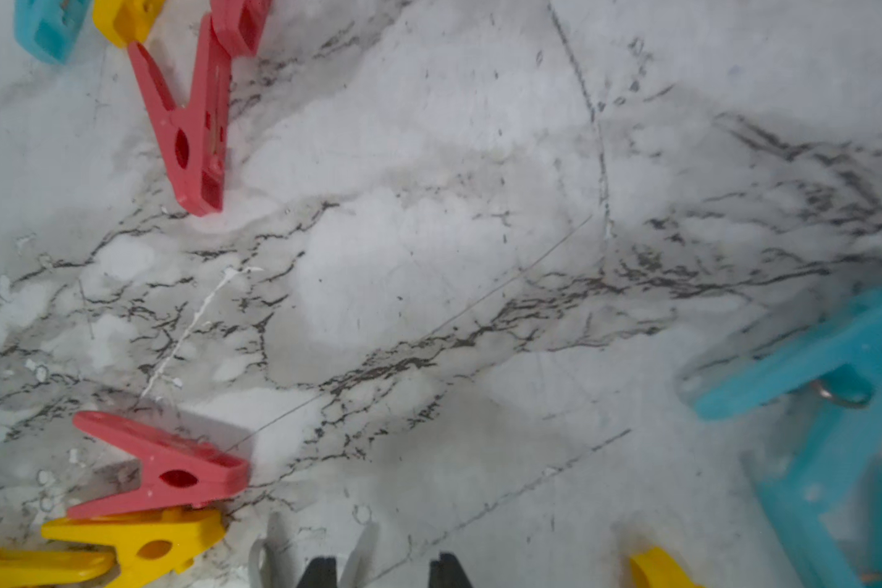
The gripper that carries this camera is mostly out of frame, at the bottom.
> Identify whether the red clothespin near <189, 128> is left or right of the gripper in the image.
Left
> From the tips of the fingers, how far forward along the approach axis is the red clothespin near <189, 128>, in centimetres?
7.3 centimetres
